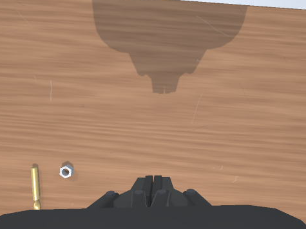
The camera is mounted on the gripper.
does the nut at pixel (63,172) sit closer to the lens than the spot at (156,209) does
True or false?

false

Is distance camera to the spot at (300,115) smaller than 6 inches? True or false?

false

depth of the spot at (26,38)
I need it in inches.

9.3 inches

